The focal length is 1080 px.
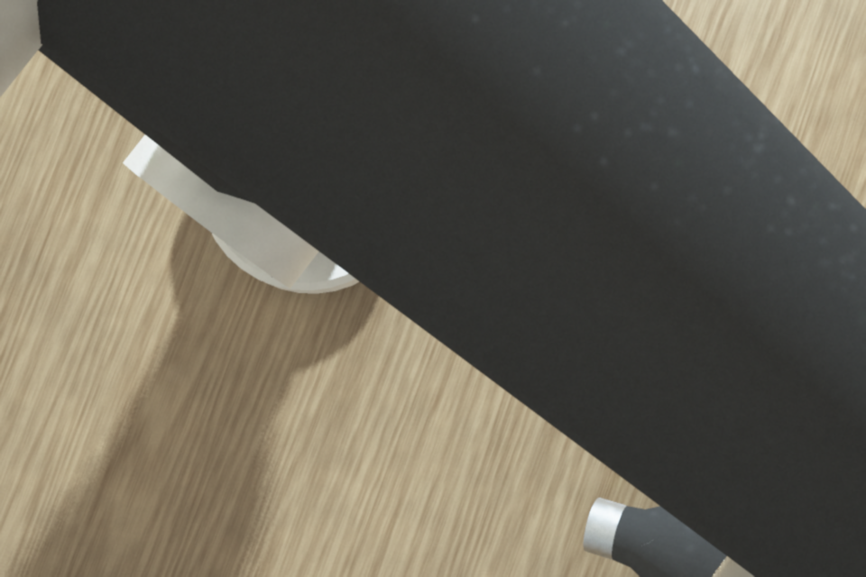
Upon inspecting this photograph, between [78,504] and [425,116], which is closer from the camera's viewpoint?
[425,116]

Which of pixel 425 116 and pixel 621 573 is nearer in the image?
pixel 425 116

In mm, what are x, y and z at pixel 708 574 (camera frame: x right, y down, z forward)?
(135, 140, 526)

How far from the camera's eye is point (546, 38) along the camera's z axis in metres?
0.156

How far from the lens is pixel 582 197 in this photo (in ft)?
0.534

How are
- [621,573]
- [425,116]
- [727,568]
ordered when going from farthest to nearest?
[621,573] → [727,568] → [425,116]

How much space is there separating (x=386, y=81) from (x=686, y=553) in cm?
44.0

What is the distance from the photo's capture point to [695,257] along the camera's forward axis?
17.2 centimetres

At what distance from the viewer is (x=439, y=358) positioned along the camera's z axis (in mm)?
638

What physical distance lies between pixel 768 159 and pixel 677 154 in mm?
22

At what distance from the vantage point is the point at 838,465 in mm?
193

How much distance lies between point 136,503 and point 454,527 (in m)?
0.187

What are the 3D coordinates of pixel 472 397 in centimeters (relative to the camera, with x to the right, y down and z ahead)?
(2.3, 6.4, 63.6)

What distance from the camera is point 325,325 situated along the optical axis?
639mm

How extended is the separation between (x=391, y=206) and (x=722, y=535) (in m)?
0.104

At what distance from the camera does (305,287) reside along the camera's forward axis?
0.608m

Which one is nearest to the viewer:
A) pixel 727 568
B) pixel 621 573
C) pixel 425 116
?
pixel 425 116

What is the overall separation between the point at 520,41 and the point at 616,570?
0.523 m

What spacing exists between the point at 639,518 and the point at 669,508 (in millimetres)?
365

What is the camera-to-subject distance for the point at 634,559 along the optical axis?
56.4cm

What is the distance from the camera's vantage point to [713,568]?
525 mm

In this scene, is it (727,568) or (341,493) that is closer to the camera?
(727,568)

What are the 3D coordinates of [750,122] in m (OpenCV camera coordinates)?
(0.053, -0.028, 0.180)
